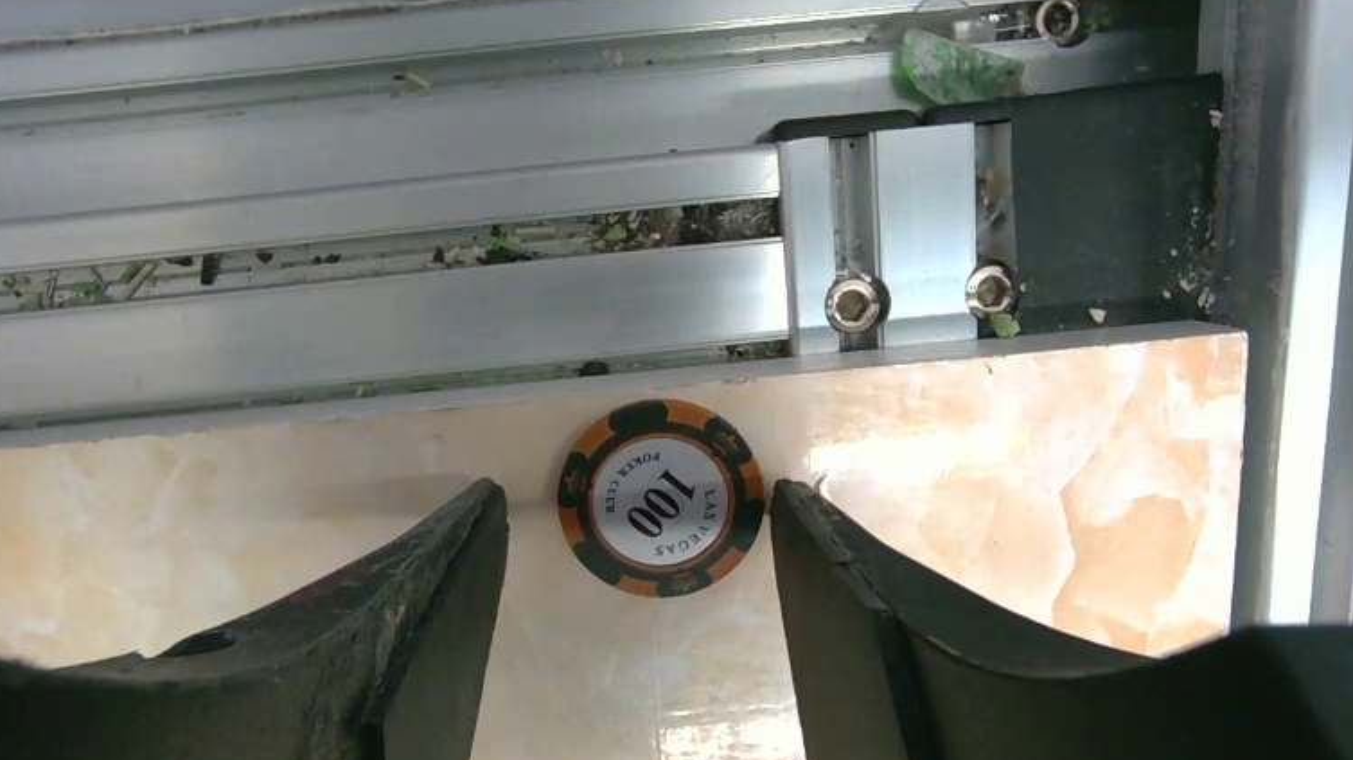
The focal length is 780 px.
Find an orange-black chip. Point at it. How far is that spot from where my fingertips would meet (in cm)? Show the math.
Where the fingertips would meet: pixel (642, 495), depth ≈ 14.9 cm
Orange-black chip: pixel (660, 486), depth ≈ 15.2 cm
Forward = object depth - fingertip depth = 15.2 - 14.9 = 0.3 cm
Right of the fingertips ≈ 0.3 cm
Down from the fingertips ≈ -0.1 cm
Total distance = √(forward² + right² + down²) = √(0.3² + 0.3² + (-0.1)²) = 0.4 cm
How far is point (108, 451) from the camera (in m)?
0.149
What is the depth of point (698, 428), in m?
0.149
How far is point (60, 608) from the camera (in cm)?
15.5
